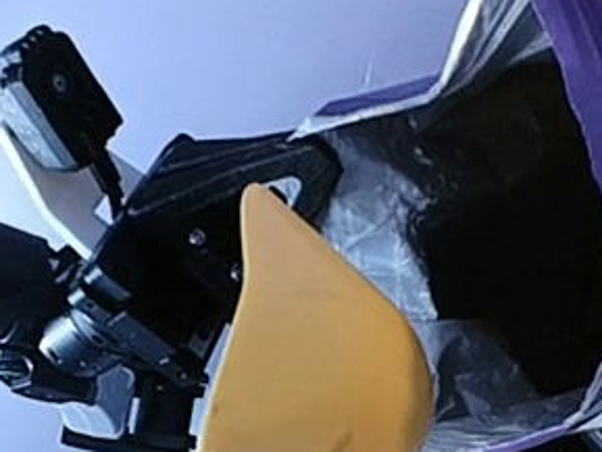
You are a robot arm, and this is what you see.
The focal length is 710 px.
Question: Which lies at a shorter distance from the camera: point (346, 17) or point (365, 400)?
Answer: point (365, 400)

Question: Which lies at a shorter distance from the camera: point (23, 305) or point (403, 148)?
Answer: point (403, 148)

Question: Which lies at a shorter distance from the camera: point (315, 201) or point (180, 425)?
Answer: point (315, 201)

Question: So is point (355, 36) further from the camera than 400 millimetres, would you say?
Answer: yes

